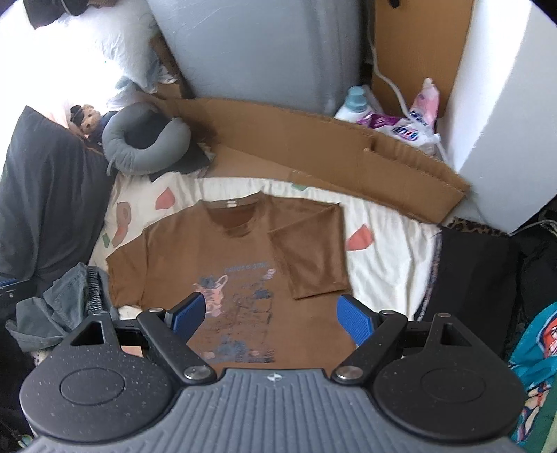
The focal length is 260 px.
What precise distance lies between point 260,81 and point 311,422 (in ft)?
2.186

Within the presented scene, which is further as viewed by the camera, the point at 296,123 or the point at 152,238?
the point at 152,238

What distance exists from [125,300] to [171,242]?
23.1 centimetres

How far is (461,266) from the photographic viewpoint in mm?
449

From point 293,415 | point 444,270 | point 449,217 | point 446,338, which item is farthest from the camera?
point 449,217

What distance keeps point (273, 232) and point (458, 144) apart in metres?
0.510

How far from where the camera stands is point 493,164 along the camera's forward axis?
354 millimetres

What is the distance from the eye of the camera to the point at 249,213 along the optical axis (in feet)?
2.287

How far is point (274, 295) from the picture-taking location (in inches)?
23.88

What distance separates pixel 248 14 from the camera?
381 millimetres

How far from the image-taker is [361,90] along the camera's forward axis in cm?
52.7

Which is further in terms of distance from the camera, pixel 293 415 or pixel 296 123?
pixel 296 123

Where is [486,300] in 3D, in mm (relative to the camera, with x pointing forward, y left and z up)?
(407, -451, -139)

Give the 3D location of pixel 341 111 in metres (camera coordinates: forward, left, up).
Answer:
(0.582, -0.160, 0.310)

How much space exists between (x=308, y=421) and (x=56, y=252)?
948 millimetres

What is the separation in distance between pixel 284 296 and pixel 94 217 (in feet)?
2.237

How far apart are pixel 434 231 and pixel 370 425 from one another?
66.1 cm

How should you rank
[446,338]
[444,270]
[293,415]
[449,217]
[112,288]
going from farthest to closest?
[112,288] → [449,217] → [444,270] → [446,338] → [293,415]

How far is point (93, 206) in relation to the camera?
69.8 cm

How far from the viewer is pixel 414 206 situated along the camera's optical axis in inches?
22.33

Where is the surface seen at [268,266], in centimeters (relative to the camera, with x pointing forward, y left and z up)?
(63.9, 2.2, -7.7)

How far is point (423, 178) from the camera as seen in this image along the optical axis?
46.0 centimetres
